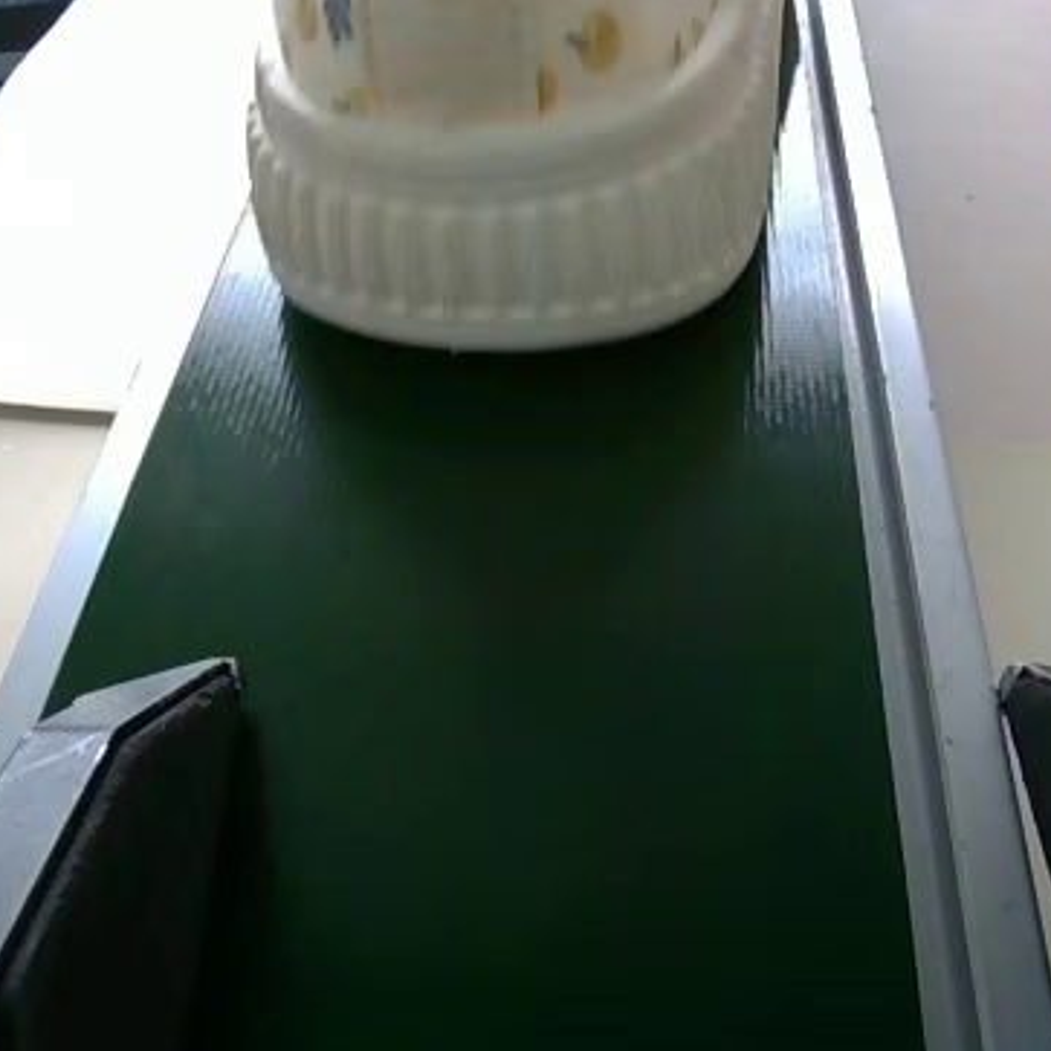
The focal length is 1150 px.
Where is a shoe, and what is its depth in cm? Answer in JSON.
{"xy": [513, 143], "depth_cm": 11.1}
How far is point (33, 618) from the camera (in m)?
0.116
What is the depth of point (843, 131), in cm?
15.1
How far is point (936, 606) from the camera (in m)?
0.106
